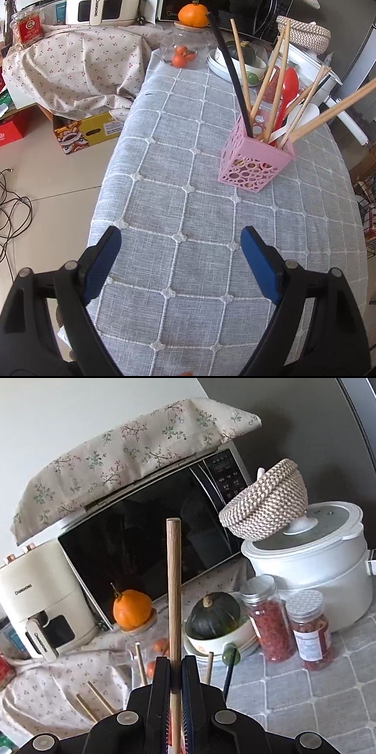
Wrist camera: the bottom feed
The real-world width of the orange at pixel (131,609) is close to 80 mm.
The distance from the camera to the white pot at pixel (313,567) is 363 mm.
